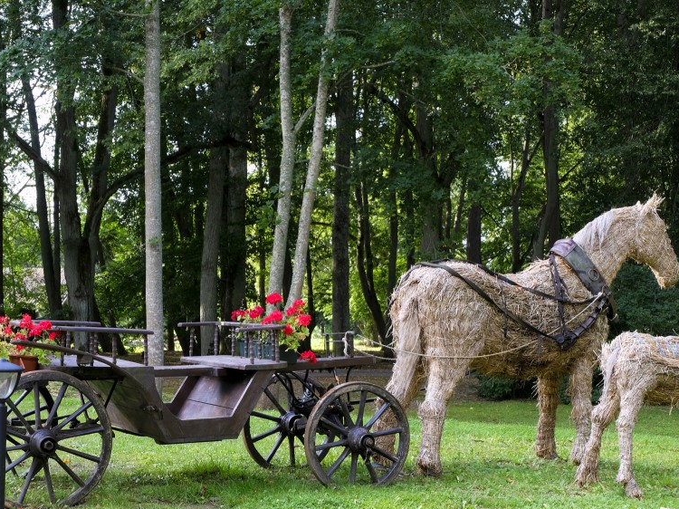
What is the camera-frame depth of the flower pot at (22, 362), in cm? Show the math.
Edges: (9, 359), (38, 360)
Actual size across the line of sight ≈ 25.0 cm
Apparent size = √((38 − 9)² + (360 − 359)²) = 29 px
Focal length ≈ 860 px
Distance from the camera = focal length × actual size ÷ apparent size = 860 × 25.0 ÷ 29 = 741.4 cm
